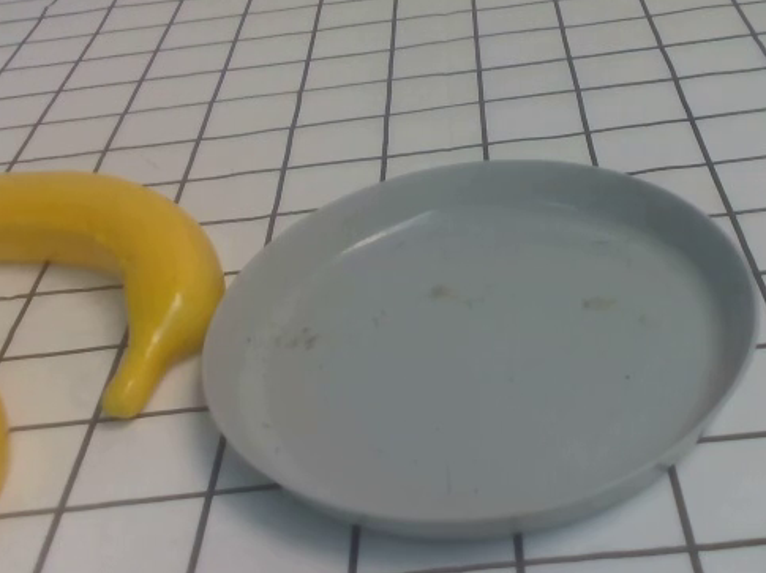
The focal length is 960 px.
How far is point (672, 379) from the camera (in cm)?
31.6
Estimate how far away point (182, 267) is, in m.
0.35
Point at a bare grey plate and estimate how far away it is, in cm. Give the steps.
Position in the image: (474, 349)
Edges: (206, 388), (755, 310)
Span in pixels = √((755 - 206)² + (388 - 310)²) = 555 px
Physical span ≈ 18.4 cm
Depth = focal length · physical span / span in pixels = 960 · 18.4 / 555 = 31.8 cm
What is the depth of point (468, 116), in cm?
47.1
